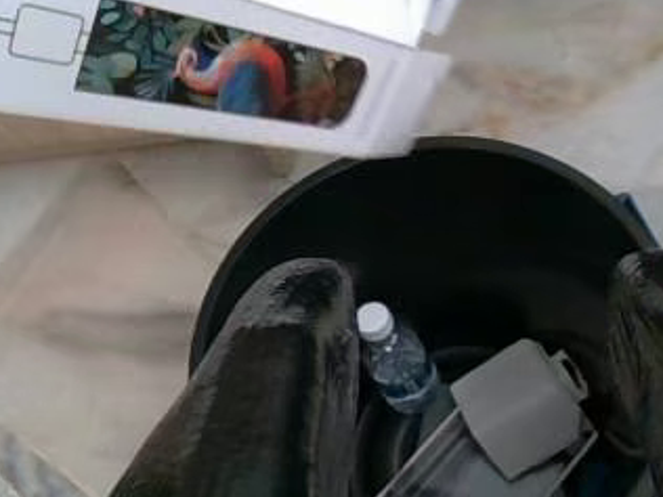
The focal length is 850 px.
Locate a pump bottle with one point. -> This photo doesn't show any pump bottle.
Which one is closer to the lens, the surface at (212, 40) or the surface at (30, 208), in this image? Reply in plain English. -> That's the surface at (212, 40).
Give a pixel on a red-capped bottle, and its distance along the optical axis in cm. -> I can't spot any red-capped bottle.
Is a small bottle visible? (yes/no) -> Yes
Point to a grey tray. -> (468, 487)
